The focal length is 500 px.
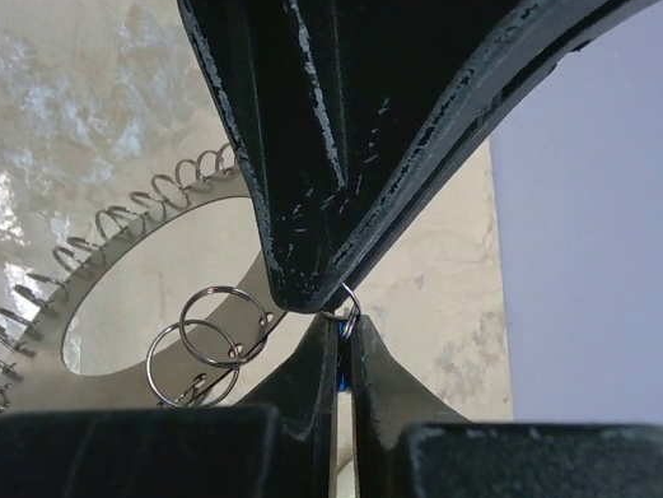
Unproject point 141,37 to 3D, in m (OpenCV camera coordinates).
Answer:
(-0.128, -0.142, 0.343)

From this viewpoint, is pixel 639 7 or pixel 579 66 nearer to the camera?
pixel 639 7

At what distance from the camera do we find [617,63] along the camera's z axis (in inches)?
20.73

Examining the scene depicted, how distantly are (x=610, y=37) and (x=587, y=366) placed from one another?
0.399m

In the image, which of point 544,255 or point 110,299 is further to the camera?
point 544,255

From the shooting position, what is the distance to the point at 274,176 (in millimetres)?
111

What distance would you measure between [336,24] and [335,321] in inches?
2.73

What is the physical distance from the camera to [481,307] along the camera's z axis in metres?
0.658

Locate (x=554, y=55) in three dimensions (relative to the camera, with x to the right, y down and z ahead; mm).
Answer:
(40, -35, 88)

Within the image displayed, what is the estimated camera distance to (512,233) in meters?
0.668

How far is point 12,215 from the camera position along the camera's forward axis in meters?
0.298

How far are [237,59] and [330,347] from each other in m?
0.063

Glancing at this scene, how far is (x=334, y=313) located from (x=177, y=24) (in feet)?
1.007

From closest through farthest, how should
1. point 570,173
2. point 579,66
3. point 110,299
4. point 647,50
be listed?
1. point 110,299
2. point 647,50
3. point 579,66
4. point 570,173

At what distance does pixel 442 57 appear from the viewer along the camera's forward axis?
0.081 m

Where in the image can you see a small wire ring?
(346, 315)

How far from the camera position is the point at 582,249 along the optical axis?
23.86 inches

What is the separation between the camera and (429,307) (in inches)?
22.81
